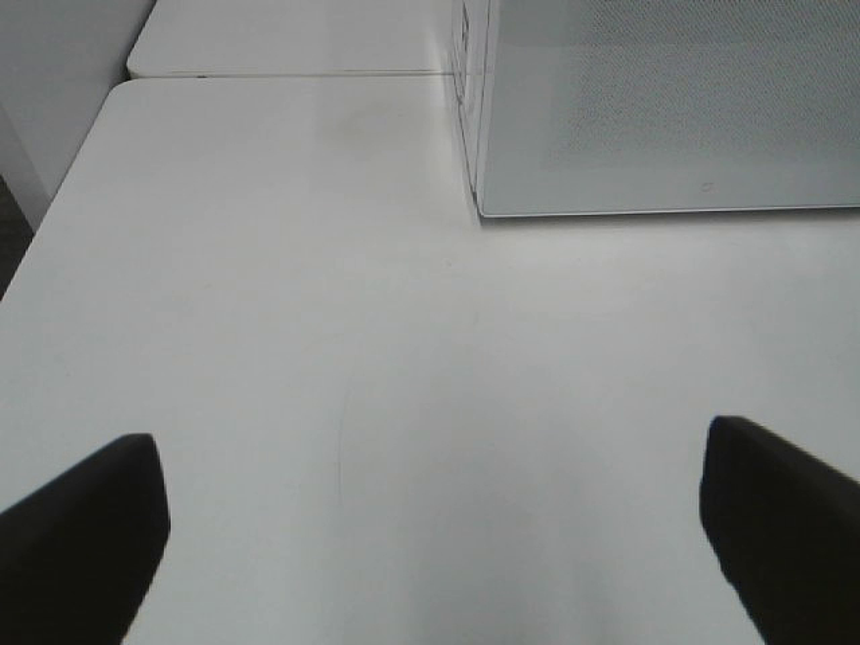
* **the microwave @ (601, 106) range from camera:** 0.465 meters.
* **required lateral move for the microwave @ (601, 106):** Right.
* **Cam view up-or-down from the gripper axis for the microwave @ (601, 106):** Up.
